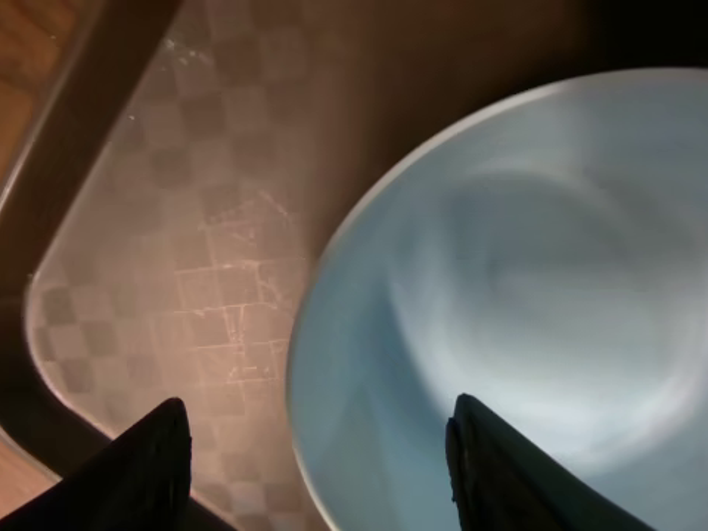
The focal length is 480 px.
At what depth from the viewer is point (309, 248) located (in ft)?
0.454

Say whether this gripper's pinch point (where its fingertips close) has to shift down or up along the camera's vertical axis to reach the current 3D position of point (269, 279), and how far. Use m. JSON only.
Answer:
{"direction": "up", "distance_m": 0.030}

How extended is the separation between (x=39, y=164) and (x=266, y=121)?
0.066 meters

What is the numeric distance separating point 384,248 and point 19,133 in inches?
4.59

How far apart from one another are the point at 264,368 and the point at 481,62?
0.348 ft

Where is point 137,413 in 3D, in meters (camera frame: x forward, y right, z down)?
(0.156, -0.073, 0.050)

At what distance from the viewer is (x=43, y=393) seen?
0.509ft

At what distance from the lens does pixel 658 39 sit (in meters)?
0.122

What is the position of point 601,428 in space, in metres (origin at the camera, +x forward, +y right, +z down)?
(0.145, 0.071, 0.047)

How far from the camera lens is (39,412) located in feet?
0.500

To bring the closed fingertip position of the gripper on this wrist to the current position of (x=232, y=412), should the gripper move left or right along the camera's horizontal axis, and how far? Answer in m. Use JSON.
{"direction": "left", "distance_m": 0.031}

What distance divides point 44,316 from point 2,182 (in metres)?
0.046

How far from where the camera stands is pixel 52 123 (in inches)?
4.87

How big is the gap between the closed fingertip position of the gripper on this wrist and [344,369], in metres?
0.036

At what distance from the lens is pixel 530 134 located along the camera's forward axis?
11.6 cm

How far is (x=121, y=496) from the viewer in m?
0.062

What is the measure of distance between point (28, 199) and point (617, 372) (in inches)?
6.92

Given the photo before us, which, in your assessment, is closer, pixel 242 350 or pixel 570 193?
pixel 570 193

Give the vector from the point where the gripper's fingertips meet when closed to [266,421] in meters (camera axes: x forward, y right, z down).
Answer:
(0.059, -0.020, 0.016)

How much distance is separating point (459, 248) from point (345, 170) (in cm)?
3.7

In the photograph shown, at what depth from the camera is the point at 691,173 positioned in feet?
0.388

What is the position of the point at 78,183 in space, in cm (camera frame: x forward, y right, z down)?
(13.7, -8.3, -2.5)

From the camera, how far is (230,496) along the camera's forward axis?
162 mm
